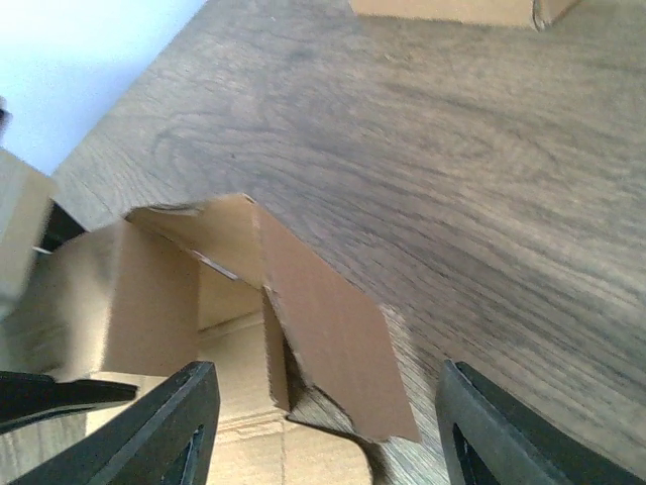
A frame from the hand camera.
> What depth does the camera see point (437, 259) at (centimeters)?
About 19.9 cm
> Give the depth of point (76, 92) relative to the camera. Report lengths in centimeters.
About 60.2 cm
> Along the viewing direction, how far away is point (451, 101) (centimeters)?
About 24.7 cm
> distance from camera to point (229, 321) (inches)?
About 9.7 in
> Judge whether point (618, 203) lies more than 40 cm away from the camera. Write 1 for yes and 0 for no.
0
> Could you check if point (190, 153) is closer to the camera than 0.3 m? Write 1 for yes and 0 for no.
0
